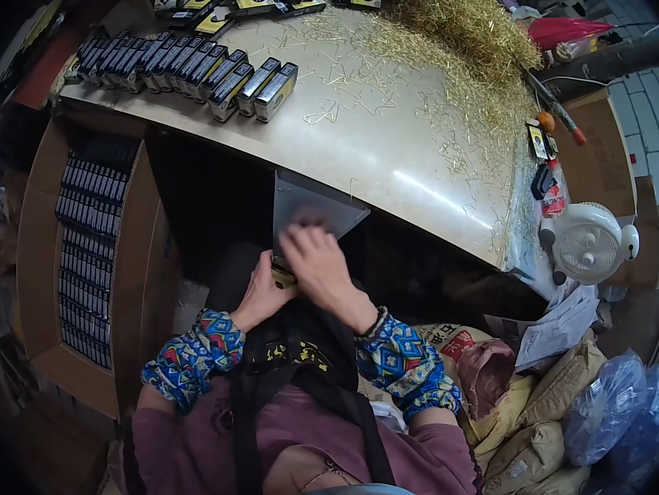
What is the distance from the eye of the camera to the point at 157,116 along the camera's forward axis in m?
0.273

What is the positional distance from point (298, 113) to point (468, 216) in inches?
13.07

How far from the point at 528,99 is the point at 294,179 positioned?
0.696 metres

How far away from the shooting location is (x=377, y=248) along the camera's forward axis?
3.717 feet

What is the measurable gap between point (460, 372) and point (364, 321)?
0.470m

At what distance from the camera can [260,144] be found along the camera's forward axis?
1.033 ft

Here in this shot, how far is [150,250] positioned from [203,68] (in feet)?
1.252

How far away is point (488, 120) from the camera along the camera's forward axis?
412 millimetres

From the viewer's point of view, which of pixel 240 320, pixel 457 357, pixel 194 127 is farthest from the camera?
pixel 457 357

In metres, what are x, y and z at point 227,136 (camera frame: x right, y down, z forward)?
(-0.139, -0.148, 0.302)

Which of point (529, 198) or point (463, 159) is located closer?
point (463, 159)

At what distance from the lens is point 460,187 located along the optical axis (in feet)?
1.309

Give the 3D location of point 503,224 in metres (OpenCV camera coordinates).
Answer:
(0.353, -0.045, 0.429)

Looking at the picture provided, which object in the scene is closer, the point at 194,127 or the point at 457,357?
the point at 194,127

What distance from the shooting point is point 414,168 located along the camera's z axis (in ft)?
1.227

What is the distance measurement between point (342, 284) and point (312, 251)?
0.207 ft

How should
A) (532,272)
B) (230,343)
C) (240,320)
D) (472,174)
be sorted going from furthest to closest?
(532,272) > (472,174) > (240,320) > (230,343)

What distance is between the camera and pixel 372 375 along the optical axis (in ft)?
1.224

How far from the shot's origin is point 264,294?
1.268 ft

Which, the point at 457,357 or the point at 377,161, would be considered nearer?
the point at 377,161

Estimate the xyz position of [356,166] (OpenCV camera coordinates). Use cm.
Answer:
(3.8, -11.5, 35.2)

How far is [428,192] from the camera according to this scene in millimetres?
382

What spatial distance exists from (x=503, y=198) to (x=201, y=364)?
2.048 ft
